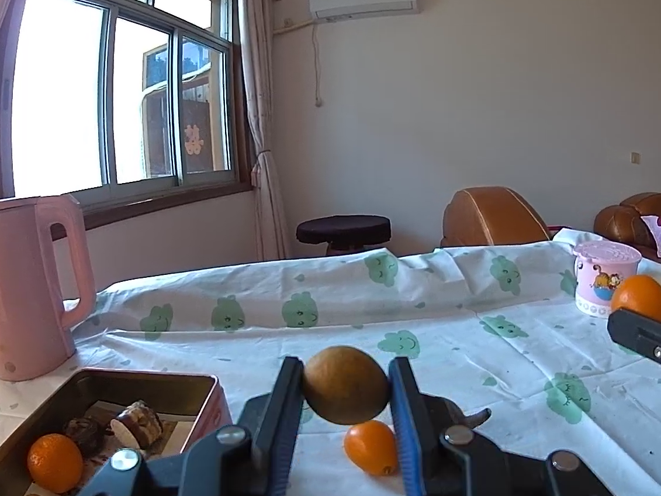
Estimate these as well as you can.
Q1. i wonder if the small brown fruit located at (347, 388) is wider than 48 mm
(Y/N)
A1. N

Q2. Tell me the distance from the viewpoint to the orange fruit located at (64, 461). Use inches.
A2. 6.4

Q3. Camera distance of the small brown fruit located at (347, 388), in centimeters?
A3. 10.4

